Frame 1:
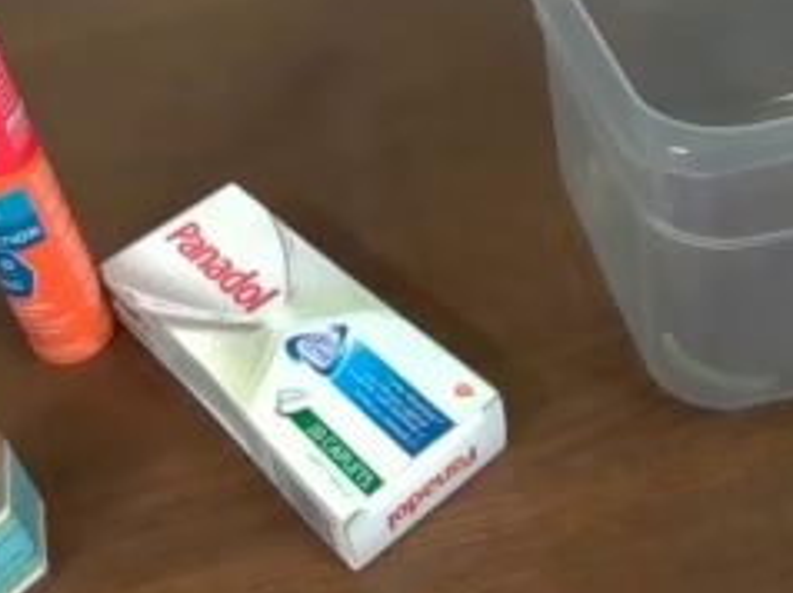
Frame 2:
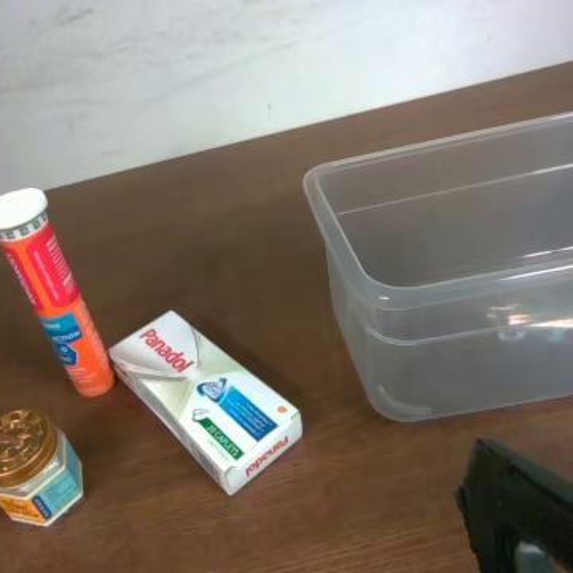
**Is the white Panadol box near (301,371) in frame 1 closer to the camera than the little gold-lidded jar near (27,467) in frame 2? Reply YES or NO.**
NO

